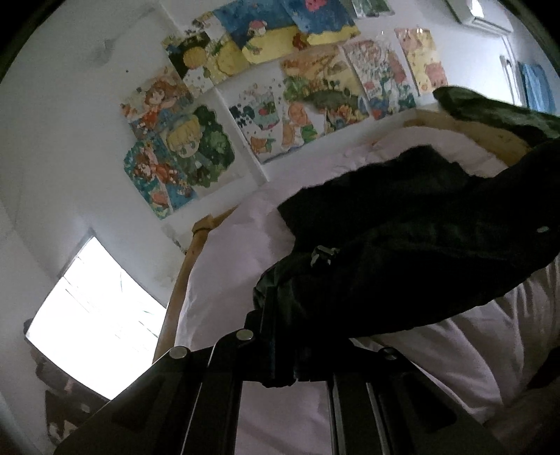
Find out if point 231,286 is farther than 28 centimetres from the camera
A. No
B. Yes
B
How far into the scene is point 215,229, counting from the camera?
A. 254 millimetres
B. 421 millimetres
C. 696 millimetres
C
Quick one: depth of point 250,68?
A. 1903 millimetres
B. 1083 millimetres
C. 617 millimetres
C
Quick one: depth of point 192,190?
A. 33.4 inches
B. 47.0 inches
A
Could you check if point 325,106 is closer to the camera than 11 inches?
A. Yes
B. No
B
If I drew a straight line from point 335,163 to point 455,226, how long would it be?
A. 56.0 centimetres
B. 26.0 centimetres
A
